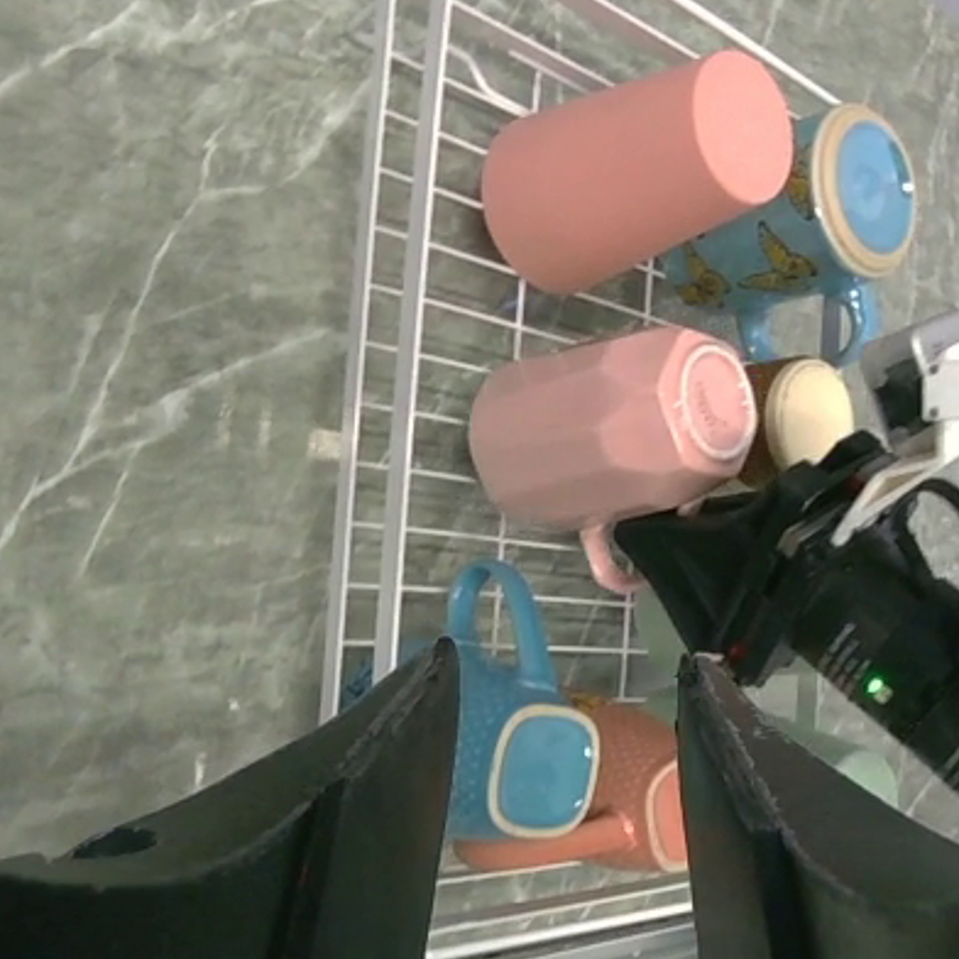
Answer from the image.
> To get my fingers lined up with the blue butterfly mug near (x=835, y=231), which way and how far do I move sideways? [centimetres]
right 11.0
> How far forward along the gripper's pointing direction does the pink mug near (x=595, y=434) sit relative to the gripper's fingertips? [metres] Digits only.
0.197
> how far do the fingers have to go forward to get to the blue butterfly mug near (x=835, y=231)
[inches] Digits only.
12.8
